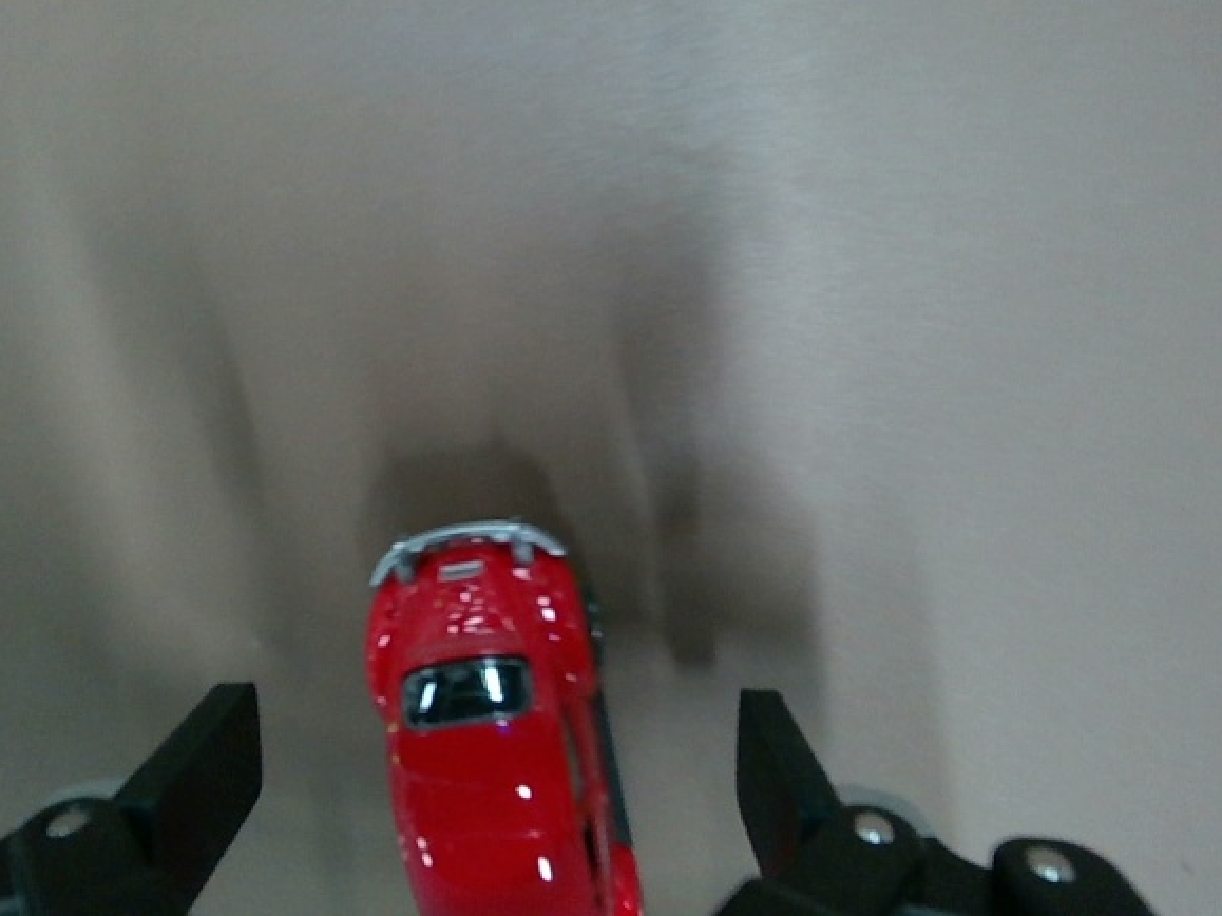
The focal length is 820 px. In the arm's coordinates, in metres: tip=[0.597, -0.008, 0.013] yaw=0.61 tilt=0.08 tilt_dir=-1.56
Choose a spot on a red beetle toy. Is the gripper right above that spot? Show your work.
Red beetle toy: pixel (492, 746)
Where the gripper would land: (506, 710)
Error right in the picture ≈ 0.000 m
Error up in the picture ≈ 0.006 m, ignoring height (the point only appears below the landing spot because of the viewpoint)
Picture right, in the arm's axes = (cos(yaw), sin(yaw)) = (cos(0.61), sin(0.61)) = (0.820, 0.573)
Picture up, in the arm's axes = (-sin(yaw), cos(yaw)) = (-0.573, 0.820)
Move = error right · picture right + error up · picture up = 0.000 · (0.820, 0.573) + 0.006 · (-0.573, 0.820) = (-0.003, 0.005) m
Goal = tip + move = (0.597, -0.008) + (-0.003, 0.005) = (0.594, -0.003) m
Length of the move = √((-0.003)² + 0.005²) = 0.006 m
Lined up (within 0.02 m)? 0.006 < 0.02, so yes
